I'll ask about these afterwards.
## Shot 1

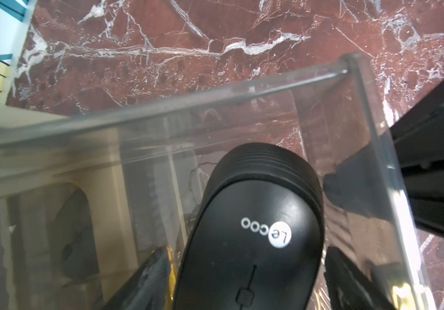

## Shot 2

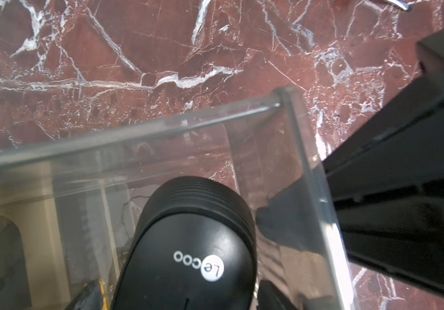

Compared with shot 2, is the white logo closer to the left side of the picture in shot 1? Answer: no
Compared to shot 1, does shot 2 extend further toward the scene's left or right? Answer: right
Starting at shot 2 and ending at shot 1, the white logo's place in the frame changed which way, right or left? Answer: right
